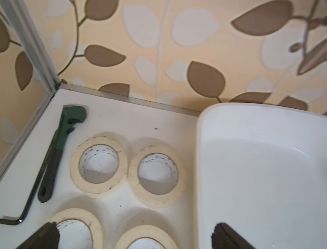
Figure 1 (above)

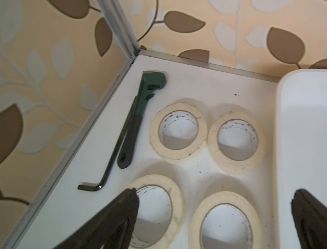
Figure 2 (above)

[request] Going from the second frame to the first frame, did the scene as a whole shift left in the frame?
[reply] Yes.
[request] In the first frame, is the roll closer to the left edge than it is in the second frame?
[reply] Yes.
